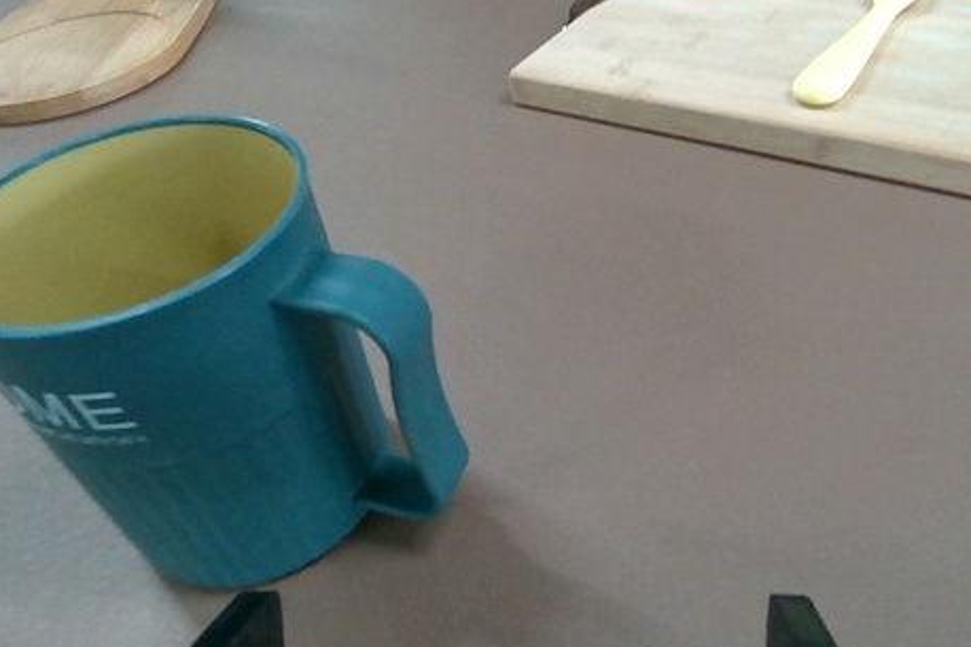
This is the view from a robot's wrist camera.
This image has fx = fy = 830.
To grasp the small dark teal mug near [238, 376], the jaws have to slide left.
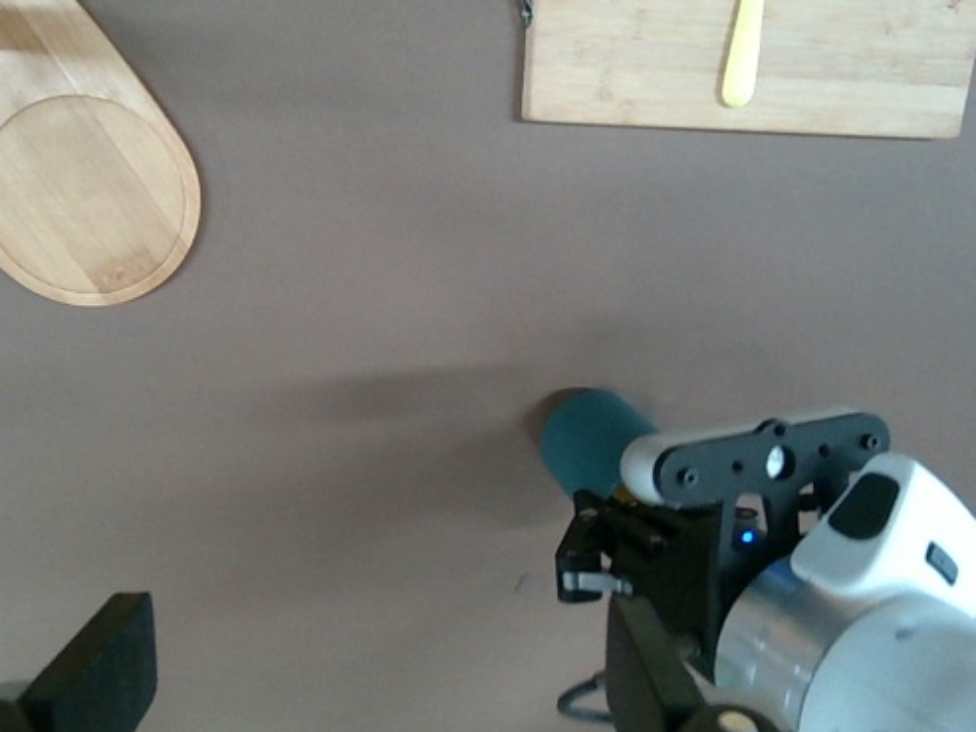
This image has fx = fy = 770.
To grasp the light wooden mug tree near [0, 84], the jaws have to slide left.
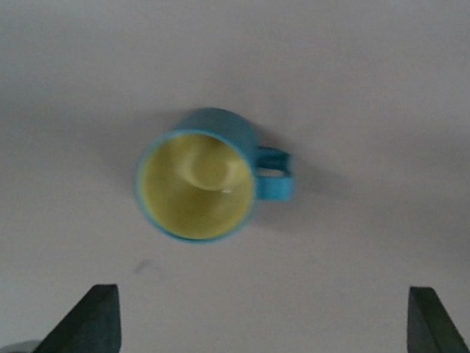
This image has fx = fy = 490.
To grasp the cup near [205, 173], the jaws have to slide left.
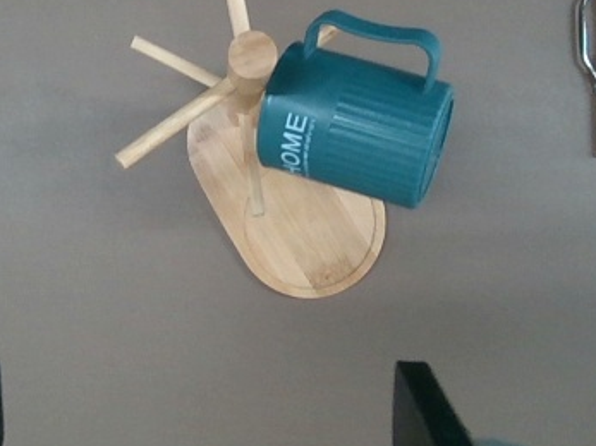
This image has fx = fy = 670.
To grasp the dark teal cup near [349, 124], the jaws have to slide right.
